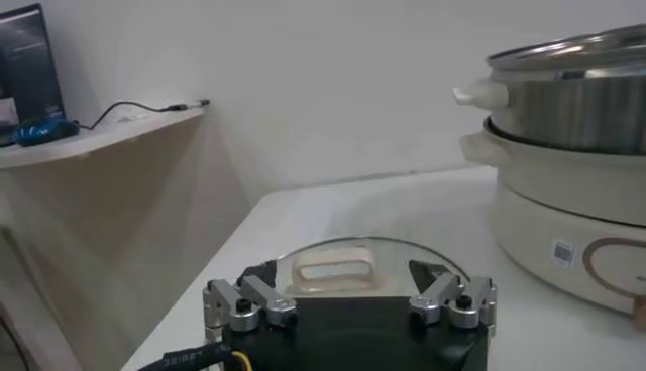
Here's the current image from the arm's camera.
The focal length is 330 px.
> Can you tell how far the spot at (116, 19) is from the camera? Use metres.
~0.68 m.
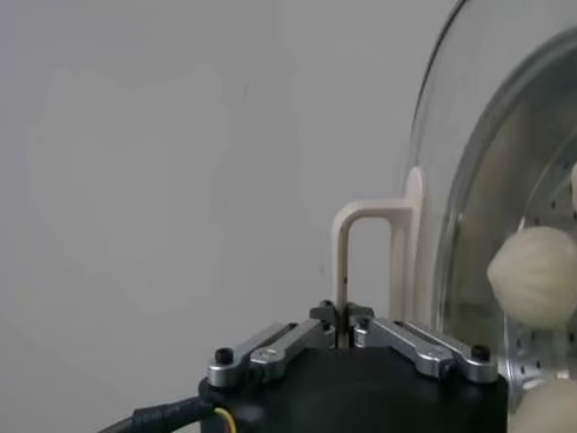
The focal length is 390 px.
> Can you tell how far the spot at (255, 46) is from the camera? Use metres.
~0.51 m.
